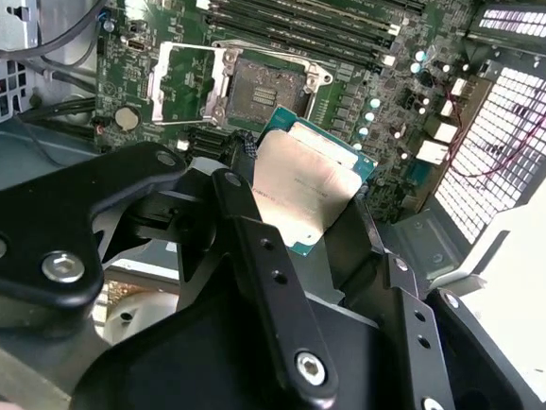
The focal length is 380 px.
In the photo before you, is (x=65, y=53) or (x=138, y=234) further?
(x=65, y=53)

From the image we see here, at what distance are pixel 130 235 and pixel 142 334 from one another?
44 millimetres

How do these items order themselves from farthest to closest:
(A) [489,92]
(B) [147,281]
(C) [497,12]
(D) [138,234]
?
(A) [489,92], (C) [497,12], (B) [147,281], (D) [138,234]

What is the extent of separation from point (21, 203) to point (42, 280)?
2.0 centimetres

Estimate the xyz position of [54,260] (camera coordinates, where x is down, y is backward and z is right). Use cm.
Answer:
(1.0, -6.5, -3.8)

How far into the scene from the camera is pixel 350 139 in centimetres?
34.2

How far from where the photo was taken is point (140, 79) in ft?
1.050

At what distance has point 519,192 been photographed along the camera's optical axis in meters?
0.221

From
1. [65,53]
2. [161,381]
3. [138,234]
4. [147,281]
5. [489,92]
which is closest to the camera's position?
[161,381]

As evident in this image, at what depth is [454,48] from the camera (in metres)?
0.304

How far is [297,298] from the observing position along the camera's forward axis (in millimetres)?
78

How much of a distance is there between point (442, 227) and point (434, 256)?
3.9 cm

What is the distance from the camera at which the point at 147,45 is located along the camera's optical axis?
305 millimetres

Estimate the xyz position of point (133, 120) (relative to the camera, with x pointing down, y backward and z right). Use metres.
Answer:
(-0.075, -0.332, -0.124)

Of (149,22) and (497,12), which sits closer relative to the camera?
(497,12)

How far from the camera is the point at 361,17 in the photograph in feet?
0.954

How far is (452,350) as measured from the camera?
0.341 feet

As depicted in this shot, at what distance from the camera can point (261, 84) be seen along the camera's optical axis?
317 mm

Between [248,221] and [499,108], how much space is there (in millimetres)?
253

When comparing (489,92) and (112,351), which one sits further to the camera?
(489,92)

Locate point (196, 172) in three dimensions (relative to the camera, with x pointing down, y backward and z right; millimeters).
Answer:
(-10, -121, -25)

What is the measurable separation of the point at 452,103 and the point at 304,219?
0.219 m

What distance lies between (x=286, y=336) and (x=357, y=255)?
7.4 cm
